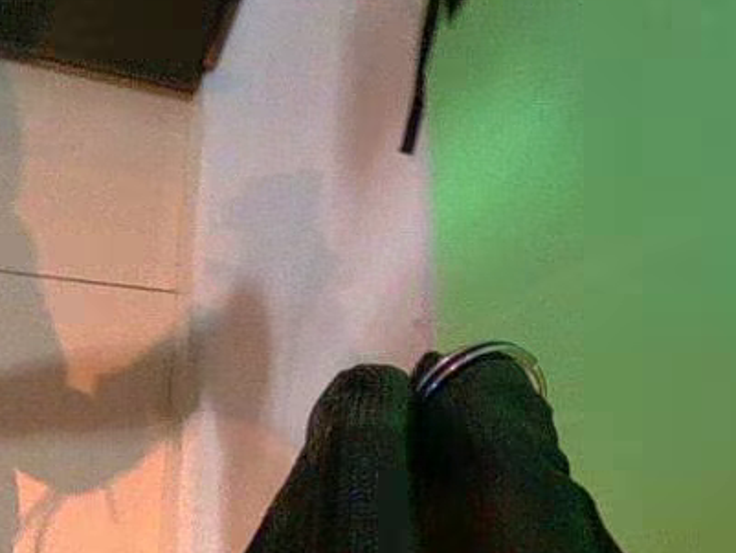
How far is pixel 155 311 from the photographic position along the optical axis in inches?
29.32

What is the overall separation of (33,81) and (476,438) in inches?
33.05

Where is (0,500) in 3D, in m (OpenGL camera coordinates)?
(-0.329, -0.200, -0.647)

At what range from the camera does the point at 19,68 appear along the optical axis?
797 millimetres

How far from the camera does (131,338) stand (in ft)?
2.39

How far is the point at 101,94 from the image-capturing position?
2.673ft

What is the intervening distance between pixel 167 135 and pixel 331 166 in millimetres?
428

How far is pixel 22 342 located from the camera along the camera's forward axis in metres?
0.69

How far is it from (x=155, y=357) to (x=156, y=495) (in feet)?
0.44

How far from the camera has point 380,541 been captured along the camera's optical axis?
0.06 m

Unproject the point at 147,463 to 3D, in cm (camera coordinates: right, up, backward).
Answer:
(-21.0, -17.9, -69.7)

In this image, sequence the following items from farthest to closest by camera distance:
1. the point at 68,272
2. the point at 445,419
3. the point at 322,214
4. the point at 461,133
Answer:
1. the point at 68,272
2. the point at 322,214
3. the point at 461,133
4. the point at 445,419

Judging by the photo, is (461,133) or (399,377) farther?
(461,133)

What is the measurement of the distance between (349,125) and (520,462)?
37.4cm

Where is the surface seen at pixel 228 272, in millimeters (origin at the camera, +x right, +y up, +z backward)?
(-135, 3, -714)

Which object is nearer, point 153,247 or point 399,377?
point 399,377

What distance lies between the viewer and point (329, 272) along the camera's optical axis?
436 mm

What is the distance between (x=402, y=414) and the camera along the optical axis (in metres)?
0.08

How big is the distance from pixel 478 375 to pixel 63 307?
0.70 metres

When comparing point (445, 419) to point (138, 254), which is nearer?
point (445, 419)

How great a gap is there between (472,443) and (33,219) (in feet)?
2.47

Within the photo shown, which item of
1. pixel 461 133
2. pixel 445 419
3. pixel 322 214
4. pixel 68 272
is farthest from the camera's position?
pixel 68 272

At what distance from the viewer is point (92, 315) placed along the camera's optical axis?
724mm
